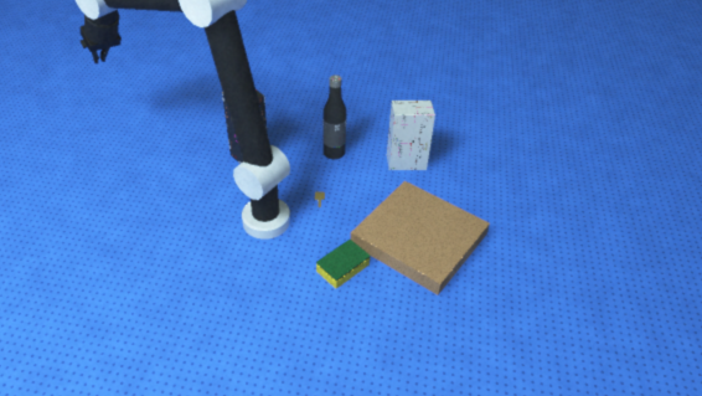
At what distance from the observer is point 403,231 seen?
1306 mm

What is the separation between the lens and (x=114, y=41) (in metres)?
1.322

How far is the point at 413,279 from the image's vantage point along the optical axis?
1.253 metres

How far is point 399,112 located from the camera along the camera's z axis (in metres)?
1.401

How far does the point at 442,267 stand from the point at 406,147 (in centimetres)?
35.7

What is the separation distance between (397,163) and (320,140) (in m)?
0.234

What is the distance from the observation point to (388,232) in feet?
4.271

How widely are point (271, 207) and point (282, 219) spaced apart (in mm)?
47

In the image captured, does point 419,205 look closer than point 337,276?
No

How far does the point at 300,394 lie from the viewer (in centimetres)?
106.2

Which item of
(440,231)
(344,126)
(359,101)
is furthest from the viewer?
(359,101)

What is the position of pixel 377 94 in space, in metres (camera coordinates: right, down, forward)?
(0.081, -0.313, 1.764)

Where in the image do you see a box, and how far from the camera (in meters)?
[409,134], 1.435 meters

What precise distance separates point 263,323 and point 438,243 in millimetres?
411

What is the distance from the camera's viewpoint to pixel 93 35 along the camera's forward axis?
1268 mm

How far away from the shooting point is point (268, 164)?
1.217 metres

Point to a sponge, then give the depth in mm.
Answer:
(342, 263), 1241 mm

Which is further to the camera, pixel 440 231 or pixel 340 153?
pixel 340 153

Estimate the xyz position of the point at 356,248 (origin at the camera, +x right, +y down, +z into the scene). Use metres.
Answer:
(0.012, 0.110, 1.272)

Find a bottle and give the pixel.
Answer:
(334, 122)
